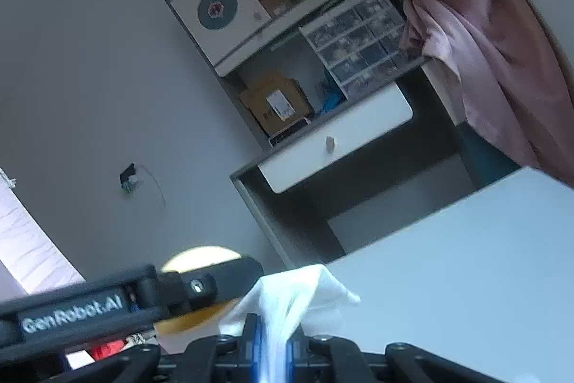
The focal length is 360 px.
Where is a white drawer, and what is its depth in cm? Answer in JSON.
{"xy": [384, 110], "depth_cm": 108.9}
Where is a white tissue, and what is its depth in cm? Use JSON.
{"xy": [283, 297], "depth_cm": 12.5}
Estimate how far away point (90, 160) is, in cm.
220.3
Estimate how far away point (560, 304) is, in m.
0.158
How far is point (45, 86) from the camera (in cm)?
204.2
